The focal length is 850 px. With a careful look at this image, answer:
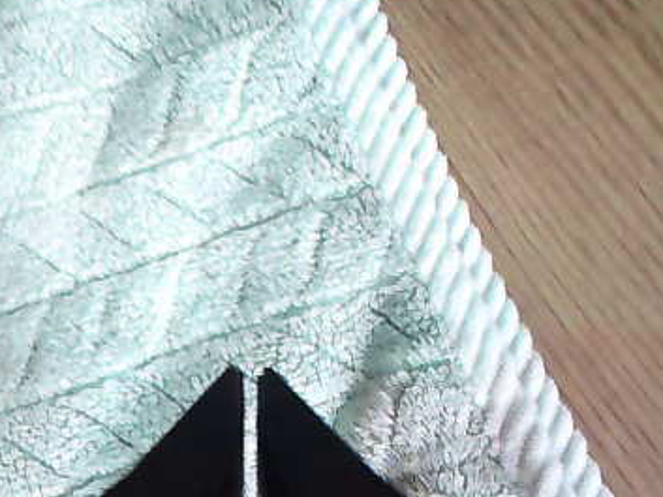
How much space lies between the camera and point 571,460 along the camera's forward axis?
188 mm

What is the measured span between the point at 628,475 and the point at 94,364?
11.9 cm

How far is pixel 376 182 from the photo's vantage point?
7.58 inches

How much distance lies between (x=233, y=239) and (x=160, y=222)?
1.8cm

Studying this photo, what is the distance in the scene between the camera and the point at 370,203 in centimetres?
19.2

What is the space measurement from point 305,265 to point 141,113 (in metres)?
0.053

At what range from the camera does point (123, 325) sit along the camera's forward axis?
19.3cm

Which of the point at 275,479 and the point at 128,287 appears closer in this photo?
the point at 275,479

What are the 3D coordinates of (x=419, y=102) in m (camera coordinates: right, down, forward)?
(0.020, -0.034, 0.201)

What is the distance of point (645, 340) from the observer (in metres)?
0.194

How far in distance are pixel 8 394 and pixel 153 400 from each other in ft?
0.114

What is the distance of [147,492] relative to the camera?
3.56 inches

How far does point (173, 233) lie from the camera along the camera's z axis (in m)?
0.194

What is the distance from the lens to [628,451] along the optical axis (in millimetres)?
192

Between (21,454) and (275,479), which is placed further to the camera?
(21,454)

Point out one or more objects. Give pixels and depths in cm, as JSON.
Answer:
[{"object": "hem", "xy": [431, 194], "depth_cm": 19.3}]

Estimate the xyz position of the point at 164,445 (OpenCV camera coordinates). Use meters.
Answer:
(-0.020, 0.024, 0.102)
